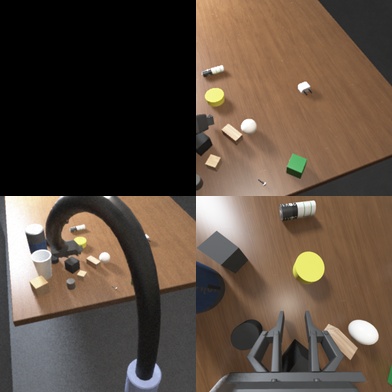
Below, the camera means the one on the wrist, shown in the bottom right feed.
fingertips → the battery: 19 cm
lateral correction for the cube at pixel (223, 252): Left
